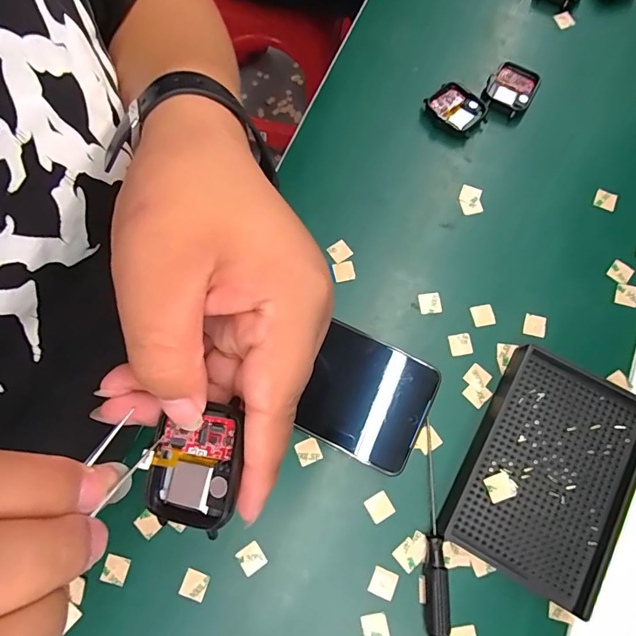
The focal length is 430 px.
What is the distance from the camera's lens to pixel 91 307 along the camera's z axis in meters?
0.24

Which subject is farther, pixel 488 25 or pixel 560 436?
pixel 488 25

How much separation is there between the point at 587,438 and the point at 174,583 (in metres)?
0.28

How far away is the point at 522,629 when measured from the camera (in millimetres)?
260

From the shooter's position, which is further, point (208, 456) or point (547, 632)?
point (547, 632)

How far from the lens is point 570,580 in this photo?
0.26 m

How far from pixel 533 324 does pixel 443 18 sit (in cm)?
29.3

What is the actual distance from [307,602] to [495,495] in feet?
0.44

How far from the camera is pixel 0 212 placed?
180 mm

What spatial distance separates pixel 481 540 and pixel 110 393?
0.763 feet

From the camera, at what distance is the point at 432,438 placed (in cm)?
29.0

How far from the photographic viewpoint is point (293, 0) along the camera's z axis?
686 millimetres

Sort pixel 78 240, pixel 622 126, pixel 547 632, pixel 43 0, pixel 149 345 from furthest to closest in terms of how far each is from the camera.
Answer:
1. pixel 622 126
2. pixel 547 632
3. pixel 78 240
4. pixel 43 0
5. pixel 149 345

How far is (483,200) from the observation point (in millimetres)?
339

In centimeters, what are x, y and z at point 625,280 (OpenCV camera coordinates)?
(22.8, -2.8, 31.8)

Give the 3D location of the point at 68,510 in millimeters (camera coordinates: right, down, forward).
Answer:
(-73, 56, 125)

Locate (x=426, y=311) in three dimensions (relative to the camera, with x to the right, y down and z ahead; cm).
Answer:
(7.9, -0.4, 31.5)

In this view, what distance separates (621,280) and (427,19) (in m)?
0.29

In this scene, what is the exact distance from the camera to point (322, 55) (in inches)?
28.98

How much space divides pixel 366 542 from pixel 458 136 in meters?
0.32

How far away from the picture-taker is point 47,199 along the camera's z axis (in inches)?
7.72

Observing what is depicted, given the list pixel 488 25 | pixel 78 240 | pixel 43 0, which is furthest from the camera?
pixel 488 25

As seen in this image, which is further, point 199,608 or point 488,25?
point 488,25
